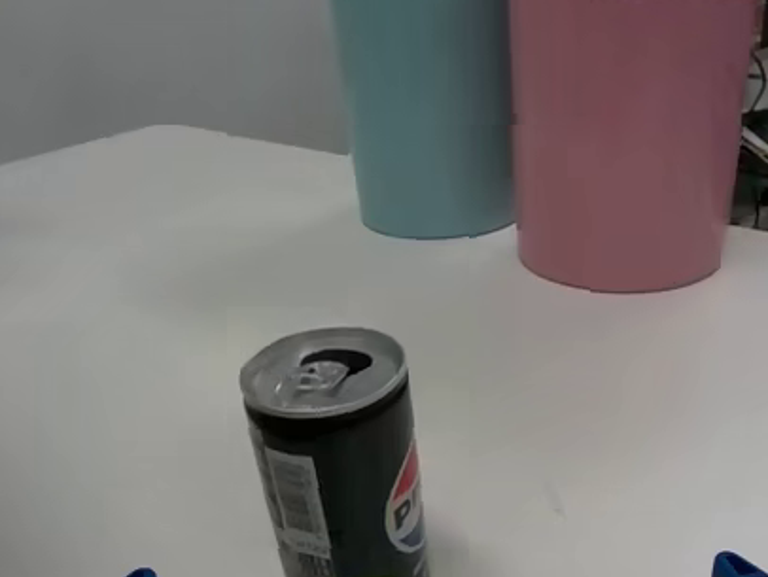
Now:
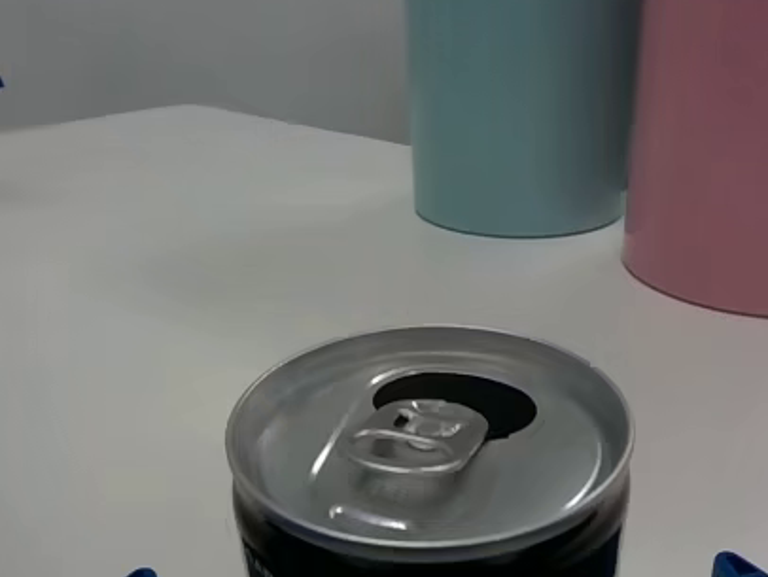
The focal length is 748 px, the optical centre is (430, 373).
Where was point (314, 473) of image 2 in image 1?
[276, 391]
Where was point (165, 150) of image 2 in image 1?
[151, 174]
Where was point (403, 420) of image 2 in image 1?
[312, 370]
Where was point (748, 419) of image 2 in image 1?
[580, 365]
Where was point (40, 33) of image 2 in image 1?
[18, 59]
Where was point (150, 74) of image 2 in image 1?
[122, 88]
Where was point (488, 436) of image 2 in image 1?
[349, 373]
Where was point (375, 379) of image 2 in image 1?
[301, 354]
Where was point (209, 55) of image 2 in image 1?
[175, 66]
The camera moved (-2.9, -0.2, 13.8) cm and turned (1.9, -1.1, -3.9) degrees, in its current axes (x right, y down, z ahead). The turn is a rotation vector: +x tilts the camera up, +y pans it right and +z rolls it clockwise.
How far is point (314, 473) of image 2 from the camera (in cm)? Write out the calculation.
Match in image 1: (276, 391)
Lens distortion: small
With the camera's turn undone = (276, 391) rotated by (-1.9, 1.1, 3.9) degrees = (289, 406)
Parallax in y = 406 - 473 = -67 px
Pixels from centre = 406 - 373 = 33 px
Depth = (focal length * move down - pixels from centre * move ahead) / parallax = (748 * (-0.2) - 33 * 13.8) / (-67) = (-149.6 - 455.4) / (-67) = -605 / (-67) = 9.0 cm
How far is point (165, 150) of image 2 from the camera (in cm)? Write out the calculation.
Match in image 1: (151, 174)
Lens distortion: small
With the camera's turn undone = (151, 174) rotated by (-1.9, 1.1, 3.9) degrees = (183, 184)
Parallax in y = 184 - 150 = 34 px
Pixels from centre = 184 - 373 = -189 px
Depth = (focal length * move down - pixels from centre * move ahead) / parallax = (748 * (-0.2) - (-189) * 13.8) / 34 = (-149.6 - (-2608.2)) / 34 = 2458.6 / 34 = 72.3 cm
